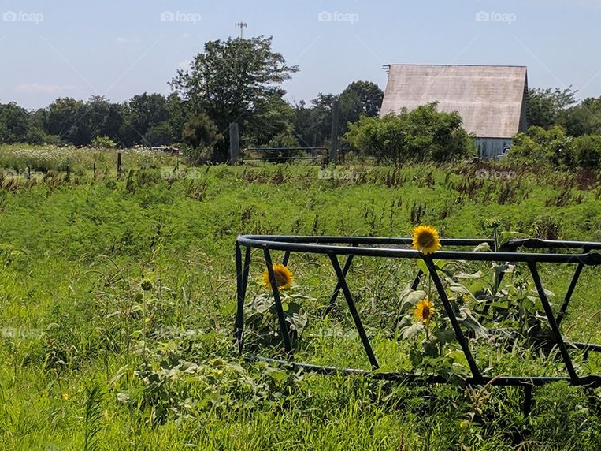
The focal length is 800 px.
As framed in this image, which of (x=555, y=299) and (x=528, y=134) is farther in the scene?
(x=528, y=134)

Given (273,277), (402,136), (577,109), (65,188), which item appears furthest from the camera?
(577,109)

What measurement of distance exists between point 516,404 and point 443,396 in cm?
56

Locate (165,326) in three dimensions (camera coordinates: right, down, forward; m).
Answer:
(-0.95, 0.71, 5.69)

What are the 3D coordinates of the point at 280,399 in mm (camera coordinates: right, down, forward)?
(-105, 932, 4324)

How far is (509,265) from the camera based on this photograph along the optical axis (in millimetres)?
5153

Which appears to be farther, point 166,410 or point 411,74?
point 411,74

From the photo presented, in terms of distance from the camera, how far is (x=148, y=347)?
16.8ft

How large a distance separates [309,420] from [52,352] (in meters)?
2.43

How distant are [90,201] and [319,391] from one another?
27.0 ft

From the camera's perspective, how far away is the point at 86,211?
11306 millimetres

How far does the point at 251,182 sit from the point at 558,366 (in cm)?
1150

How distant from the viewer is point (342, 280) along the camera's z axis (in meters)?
4.42

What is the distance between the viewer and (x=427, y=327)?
4.39 m

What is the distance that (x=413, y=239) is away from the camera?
173 inches

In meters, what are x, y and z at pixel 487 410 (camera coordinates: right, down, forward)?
(1.03, 1.01, 4.38)

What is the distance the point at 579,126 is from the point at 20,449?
192ft

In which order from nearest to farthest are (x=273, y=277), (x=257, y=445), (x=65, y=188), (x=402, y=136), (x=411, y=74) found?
(x=257, y=445) < (x=273, y=277) < (x=65, y=188) < (x=402, y=136) < (x=411, y=74)

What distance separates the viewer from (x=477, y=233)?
11.2m

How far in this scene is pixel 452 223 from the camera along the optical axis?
38.5 ft

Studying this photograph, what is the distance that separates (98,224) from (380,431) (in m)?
7.79

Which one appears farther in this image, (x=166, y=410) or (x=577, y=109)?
(x=577, y=109)

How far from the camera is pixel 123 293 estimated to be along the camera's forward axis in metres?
6.57
